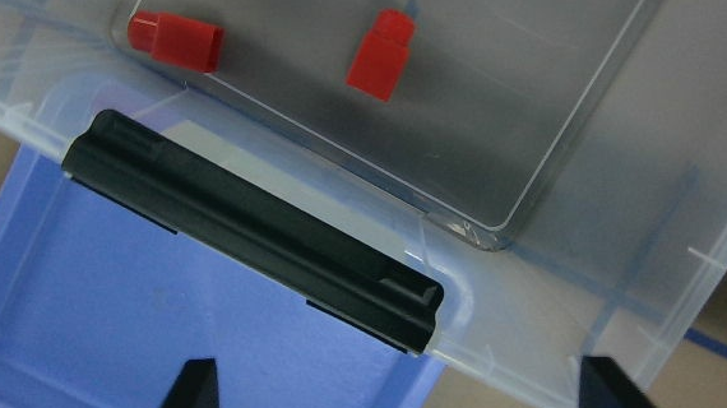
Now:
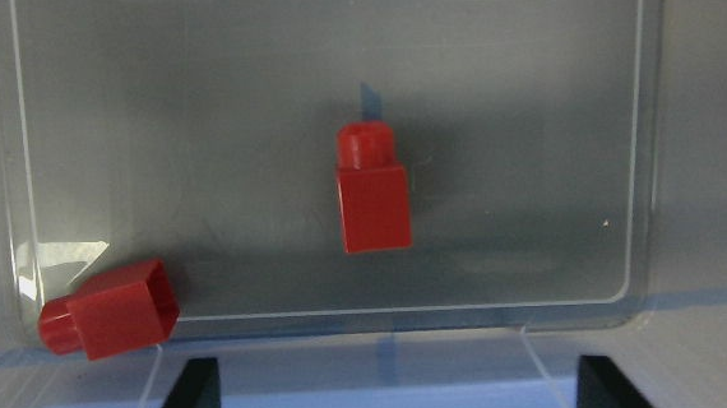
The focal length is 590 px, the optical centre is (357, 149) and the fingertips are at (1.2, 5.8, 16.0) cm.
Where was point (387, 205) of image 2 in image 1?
[387, 67]
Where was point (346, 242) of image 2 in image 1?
[349, 75]
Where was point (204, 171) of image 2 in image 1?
out of view
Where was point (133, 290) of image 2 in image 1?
[204, 29]
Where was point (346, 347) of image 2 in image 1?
[305, 158]
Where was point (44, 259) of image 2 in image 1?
out of view
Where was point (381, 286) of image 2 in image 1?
[349, 132]
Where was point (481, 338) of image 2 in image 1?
[393, 202]
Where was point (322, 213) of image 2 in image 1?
[340, 60]
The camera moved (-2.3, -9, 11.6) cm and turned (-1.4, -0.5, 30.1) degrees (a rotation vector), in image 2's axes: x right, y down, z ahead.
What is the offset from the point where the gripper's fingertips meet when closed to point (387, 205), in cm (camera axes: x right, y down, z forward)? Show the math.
In image 1: (387, 67)
Lens distortion: small
Without the rotation = (387, 67) rotated by (1.4, 0.5, -30.1) degrees = (343, 48)
Disparity in y = 48 - 205 = -157 px
Pixels from centre = 48 - 149 = -101 px
Depth = (focal length × move down - pixels from centre × move ahead) / disparity = (590 × (-9) - (-101) × 11.6) / (-157) = (-5310 - (-1171.6)) / (-157) = -4138.4 / (-157) = 26.4 cm
Right of the camera = (x - centre x) × depth / focal length = (387 - 357) × 26.4 / 590 = 1.3 cm
Down from the camera = (y - centre y) × depth / focal length = (205 - 149) × 26.4 / 590 = 2.5 cm
From the fingertips = (right, down, depth) - fingertips = (1.3, 2.5, 26.4) - (1.2, 5.8, 16.0) = (0.1, -3.3, 10.4) cm
Between the fingers? no
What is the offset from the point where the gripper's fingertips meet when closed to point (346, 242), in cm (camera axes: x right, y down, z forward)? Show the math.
In image 1: (349, 75)
Lens distortion: small
Without the rotation = (349, 75) rotated by (1.4, 0.5, -30.1) degrees = (314, 74)
Disparity in y = 74 - 242 = -168 px
Pixels from centre = 74 - 149 = -75 px
Depth = (focal length × move down - pixels from centre × move ahead) / disparity = (590 × (-9) - (-75) × 11.6) / (-168) = (-5310 - (-870)) / (-168) = -4440 / (-168) = 26.4 cm
Right of the camera = (x - centre x) × depth / focal length = (346 - 357) × 26.4 / 590 = -0.5 cm
Down from the camera = (y - centre y) × depth / focal length = (242 - 149) × 26.4 / 590 = 4.2 cm
From the fingertips = (right, down, depth) - fingertips = (-0.5, 4.2, 26.4) - (1.2, 5.8, 16.0) = (-1.7, -1.6, 10.4) cm
Between the fingers? no
